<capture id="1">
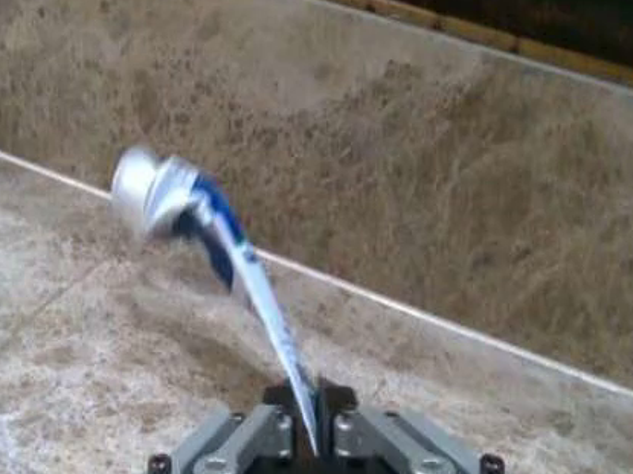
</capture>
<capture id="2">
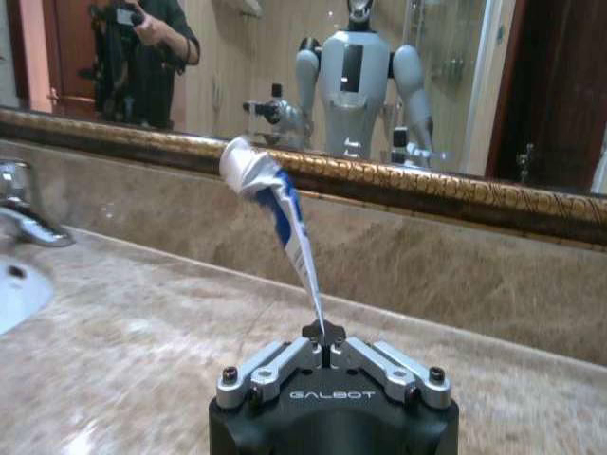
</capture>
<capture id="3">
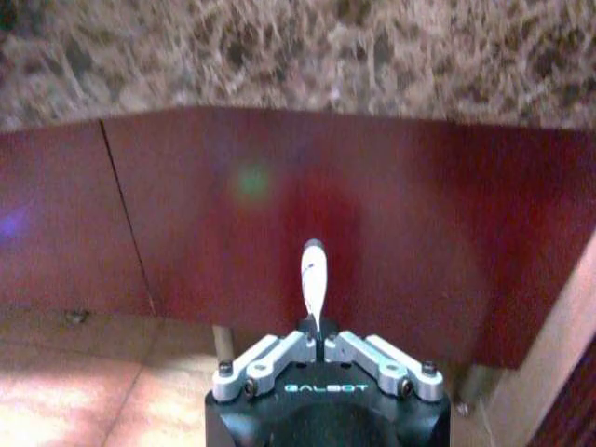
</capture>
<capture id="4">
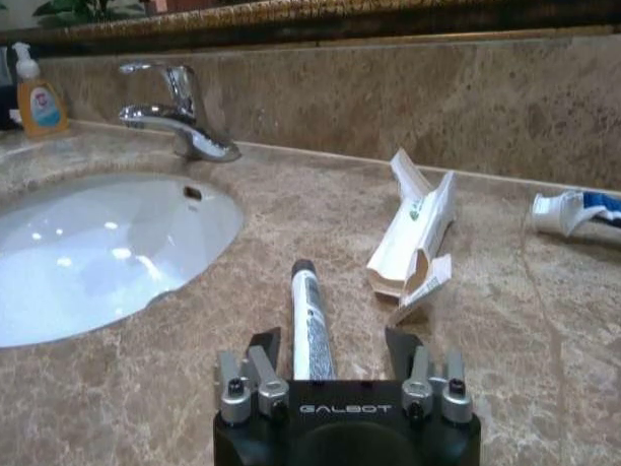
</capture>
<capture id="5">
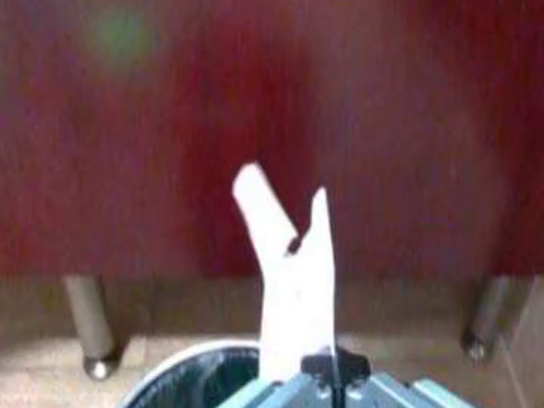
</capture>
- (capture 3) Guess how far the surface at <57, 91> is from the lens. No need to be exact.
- approx. 349 millimeters
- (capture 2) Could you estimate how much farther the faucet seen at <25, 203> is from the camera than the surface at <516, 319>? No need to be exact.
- approx. 122 millimeters
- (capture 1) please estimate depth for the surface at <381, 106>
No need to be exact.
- approx. 278 millimeters
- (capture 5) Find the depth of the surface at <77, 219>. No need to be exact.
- approx. 557 millimeters
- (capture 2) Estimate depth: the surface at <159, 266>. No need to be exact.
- approx. 561 millimeters
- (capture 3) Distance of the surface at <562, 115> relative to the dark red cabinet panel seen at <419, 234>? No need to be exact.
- approx. 208 millimeters
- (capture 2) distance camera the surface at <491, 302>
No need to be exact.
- approx. 456 millimeters
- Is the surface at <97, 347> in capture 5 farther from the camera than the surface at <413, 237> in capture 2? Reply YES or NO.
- YES
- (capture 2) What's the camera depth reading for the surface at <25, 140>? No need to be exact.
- approx. 668 millimeters
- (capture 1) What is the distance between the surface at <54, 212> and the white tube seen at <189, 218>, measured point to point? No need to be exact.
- approx. 147 millimeters
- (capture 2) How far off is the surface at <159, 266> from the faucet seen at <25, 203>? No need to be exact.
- approx. 270 millimeters
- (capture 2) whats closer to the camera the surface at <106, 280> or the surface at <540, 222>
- the surface at <540, 222>
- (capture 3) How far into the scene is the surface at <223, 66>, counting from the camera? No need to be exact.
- approx. 381 millimeters
